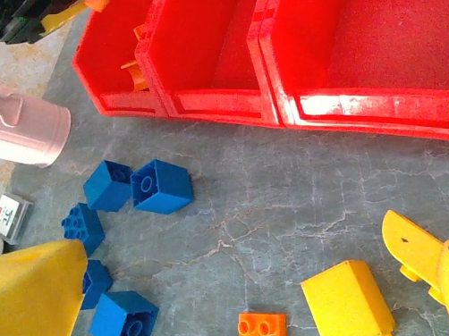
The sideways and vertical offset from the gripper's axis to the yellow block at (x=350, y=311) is 46 mm right and 93 mm down.
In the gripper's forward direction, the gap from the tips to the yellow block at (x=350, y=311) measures 51 mm.
